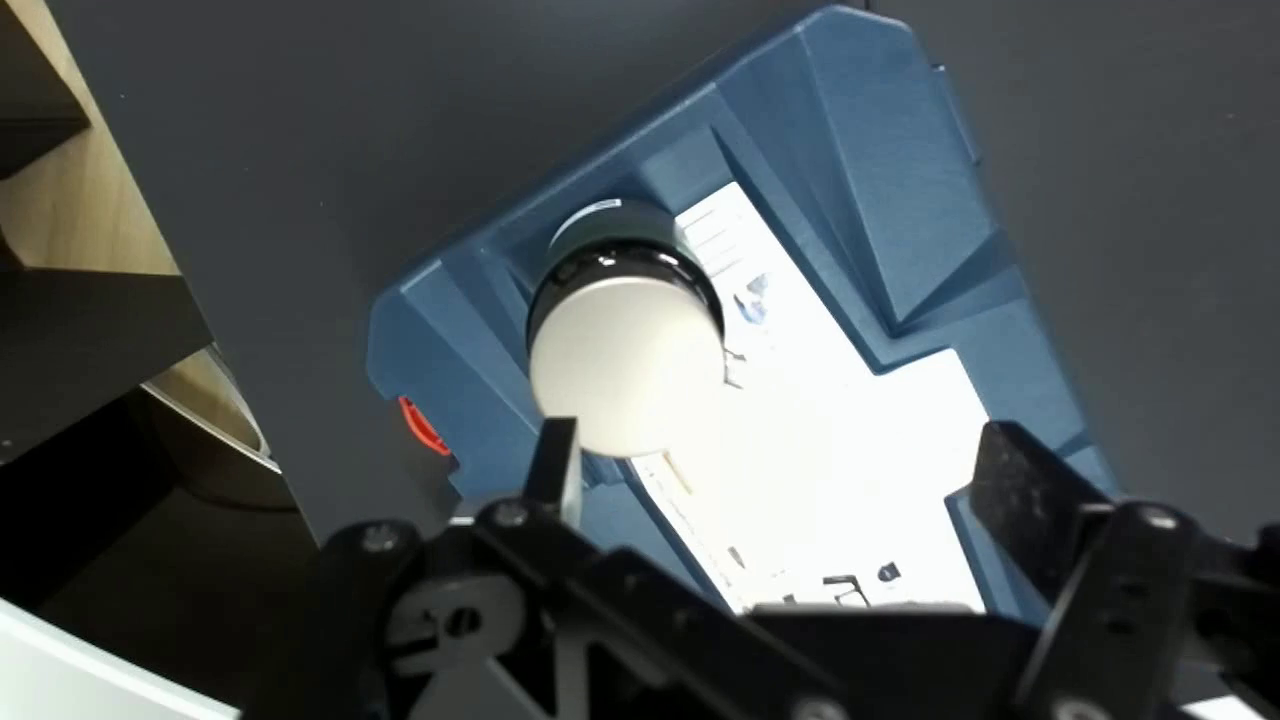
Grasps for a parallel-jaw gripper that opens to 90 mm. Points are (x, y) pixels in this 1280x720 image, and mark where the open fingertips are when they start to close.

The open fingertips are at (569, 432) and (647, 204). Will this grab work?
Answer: Yes

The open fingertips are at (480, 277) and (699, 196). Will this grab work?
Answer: No

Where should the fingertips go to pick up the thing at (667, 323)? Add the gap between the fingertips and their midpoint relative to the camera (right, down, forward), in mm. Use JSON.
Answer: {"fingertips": [[508, 314], [749, 346]], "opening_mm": 85, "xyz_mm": [-5, -12, 256]}

